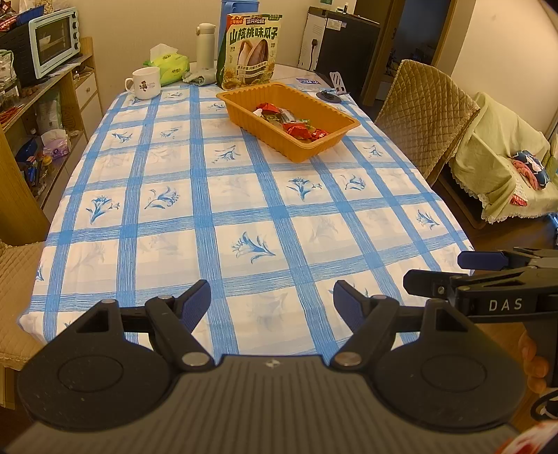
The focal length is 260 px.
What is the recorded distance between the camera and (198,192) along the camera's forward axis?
0.42 meters

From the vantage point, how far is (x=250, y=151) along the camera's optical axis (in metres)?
0.52

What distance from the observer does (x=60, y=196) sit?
2.828ft

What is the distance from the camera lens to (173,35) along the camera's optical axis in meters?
1.08

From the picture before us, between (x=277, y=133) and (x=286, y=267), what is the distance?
26.3 cm

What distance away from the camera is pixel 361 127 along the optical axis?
67.4 centimetres

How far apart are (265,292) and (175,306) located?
0.762 ft

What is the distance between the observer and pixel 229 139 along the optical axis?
53.5 centimetres

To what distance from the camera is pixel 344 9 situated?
0.97m

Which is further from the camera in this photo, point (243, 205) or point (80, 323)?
point (243, 205)

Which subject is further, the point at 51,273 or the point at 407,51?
the point at 407,51

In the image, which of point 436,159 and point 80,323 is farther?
point 436,159

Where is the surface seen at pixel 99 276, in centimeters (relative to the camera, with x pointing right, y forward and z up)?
(-23.5, 29.4, -7.6)

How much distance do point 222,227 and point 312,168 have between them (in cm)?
22.9

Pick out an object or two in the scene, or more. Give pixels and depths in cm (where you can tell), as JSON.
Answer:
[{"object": "white mug", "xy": [146, 82], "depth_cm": 59.7}, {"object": "green tissue pack", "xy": [169, 65], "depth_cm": 69.0}, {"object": "white flask", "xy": [205, 43], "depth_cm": 75.8}, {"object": "toaster oven", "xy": [52, 38]}, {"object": "blue-checked cloth", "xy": [244, 209], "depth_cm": 40.9}, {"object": "orange plastic tray", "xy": [324, 146]}]

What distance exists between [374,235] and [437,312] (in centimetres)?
35.4

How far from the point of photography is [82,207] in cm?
36.1

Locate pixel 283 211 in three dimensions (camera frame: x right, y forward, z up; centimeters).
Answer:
(1.9, 41.8, 1.5)
